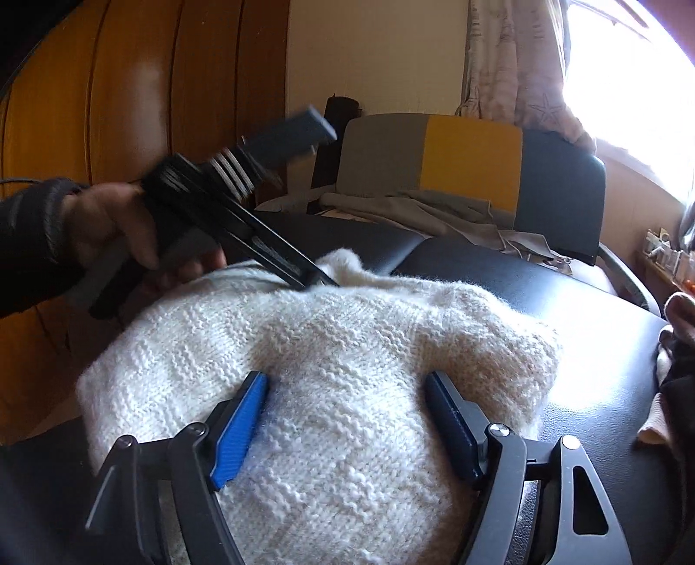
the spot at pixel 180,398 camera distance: 10cm
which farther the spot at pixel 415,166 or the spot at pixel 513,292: the spot at pixel 415,166
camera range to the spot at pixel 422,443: 8cm
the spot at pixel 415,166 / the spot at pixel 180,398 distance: 104cm
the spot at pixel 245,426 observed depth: 8cm
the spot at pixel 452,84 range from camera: 85cm
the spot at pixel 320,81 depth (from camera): 109cm
